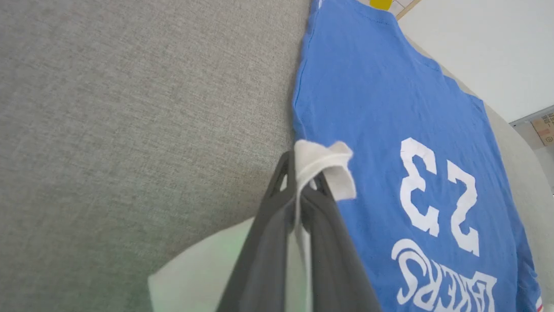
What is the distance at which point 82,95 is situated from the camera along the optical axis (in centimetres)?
12.0

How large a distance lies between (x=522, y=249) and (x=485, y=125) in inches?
7.31

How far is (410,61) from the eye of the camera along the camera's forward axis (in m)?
0.298

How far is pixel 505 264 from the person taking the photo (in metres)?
0.252

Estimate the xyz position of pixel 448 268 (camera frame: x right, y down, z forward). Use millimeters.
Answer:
(140, 92, 199)

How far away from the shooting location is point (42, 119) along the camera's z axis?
0.111m

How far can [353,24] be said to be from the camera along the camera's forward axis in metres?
0.258

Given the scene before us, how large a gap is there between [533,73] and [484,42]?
12.93 inches

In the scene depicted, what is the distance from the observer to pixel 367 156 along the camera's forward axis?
0.192m

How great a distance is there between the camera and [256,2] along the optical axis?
19.7 cm

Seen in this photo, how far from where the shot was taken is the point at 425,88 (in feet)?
0.954

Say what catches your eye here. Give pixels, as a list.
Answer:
- sleeve cloth [323,163]

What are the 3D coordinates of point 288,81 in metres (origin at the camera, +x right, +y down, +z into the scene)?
(0.008, -0.055, 0.183)

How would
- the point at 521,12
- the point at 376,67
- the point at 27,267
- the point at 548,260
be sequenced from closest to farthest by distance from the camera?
the point at 27,267 < the point at 376,67 < the point at 548,260 < the point at 521,12

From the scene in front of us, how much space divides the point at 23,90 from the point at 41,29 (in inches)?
1.36

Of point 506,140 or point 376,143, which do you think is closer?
point 376,143

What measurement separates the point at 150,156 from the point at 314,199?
8.7 centimetres

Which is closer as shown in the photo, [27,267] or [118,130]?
[27,267]
